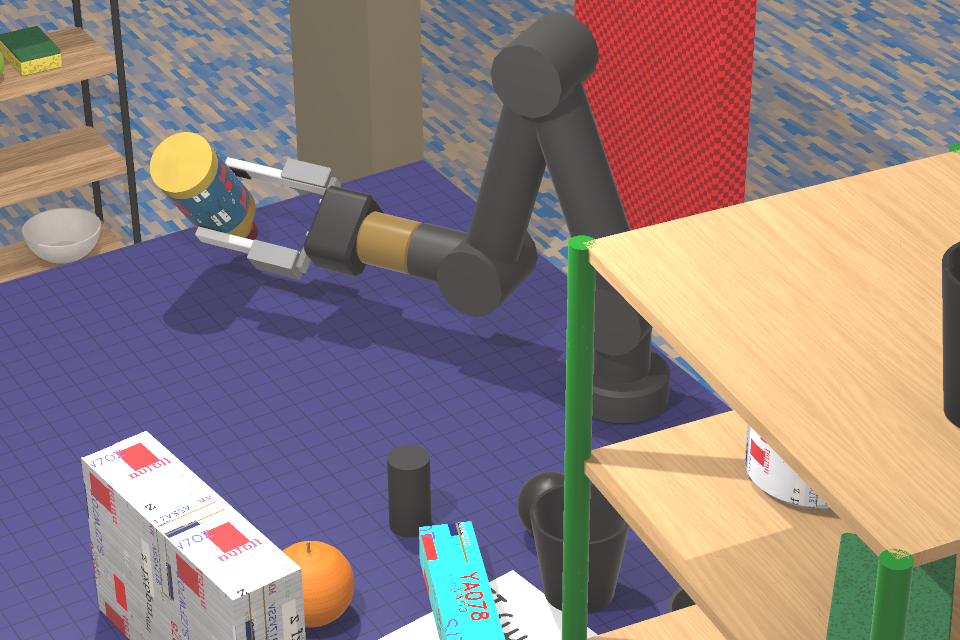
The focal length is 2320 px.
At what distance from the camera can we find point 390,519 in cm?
194.7

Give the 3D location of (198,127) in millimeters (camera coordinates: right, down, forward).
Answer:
(-475, -325, 3923)

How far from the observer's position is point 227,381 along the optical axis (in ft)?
7.029

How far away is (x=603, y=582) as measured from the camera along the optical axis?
1840 millimetres

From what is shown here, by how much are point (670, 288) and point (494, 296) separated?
2.432 feet

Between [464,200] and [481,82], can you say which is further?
[481,82]

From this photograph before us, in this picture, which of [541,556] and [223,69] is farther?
[223,69]

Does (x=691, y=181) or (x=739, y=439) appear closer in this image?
(x=739, y=439)

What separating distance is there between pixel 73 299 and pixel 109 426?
8.85 inches

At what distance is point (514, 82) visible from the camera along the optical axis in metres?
1.954

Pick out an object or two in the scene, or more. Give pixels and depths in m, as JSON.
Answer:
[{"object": "cylinder", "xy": [409, 490], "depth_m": 1.917}, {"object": "bottle", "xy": [203, 185], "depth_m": 2.154}]

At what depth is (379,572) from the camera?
1.905 meters

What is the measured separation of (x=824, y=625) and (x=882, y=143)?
102.38 inches

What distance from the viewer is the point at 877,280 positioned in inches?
53.79

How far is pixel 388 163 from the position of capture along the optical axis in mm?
2998

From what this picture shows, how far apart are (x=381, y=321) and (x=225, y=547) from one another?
1.872ft

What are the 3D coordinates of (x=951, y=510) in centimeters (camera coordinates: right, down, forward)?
(23.9, 9.7, 117.8)

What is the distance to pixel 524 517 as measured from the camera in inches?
75.50
